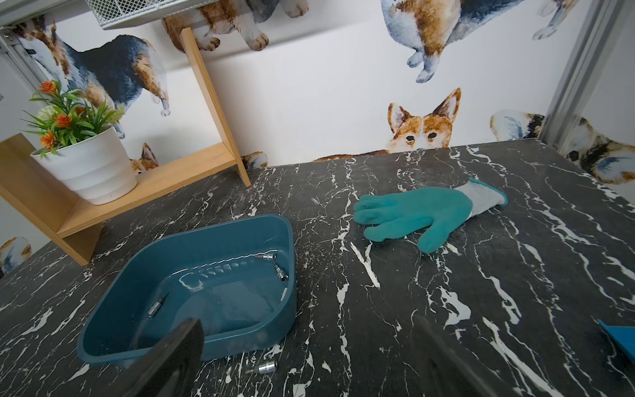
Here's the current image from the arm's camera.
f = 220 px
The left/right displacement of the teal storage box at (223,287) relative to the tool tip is 12.8 cm left.
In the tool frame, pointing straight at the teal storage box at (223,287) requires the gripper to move down.
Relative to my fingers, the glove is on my right.
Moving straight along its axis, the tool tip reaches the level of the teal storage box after 18.0 cm.
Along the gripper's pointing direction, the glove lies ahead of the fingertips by 23.6 cm.
